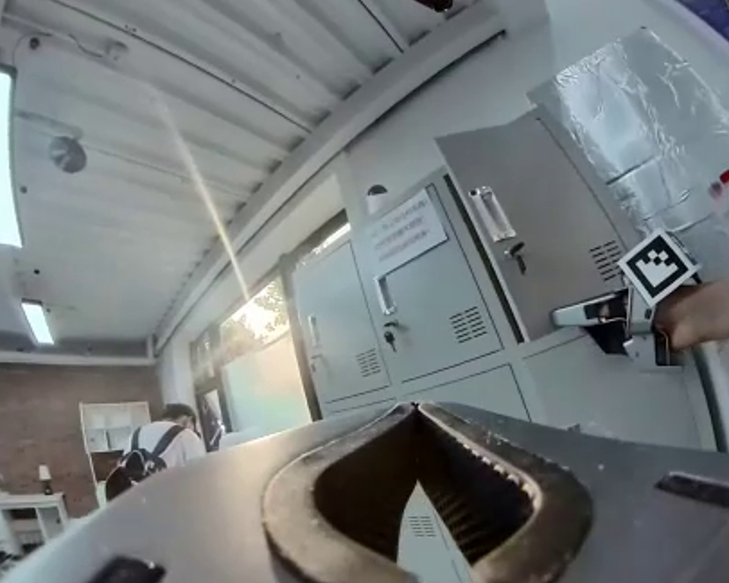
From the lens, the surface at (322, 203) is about 173.9 centimeters away.
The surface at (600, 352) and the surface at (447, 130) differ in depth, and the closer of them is the surface at (600, 352).
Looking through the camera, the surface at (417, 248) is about 61.7 centimeters away.
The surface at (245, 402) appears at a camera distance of 253.8 centimeters.
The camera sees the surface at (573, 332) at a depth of 38.9 centimeters.
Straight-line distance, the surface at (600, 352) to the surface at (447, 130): 112.0 centimeters.
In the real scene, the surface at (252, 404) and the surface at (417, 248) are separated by 249.0 centimeters, point to point.
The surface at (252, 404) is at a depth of 245.4 centimeters.
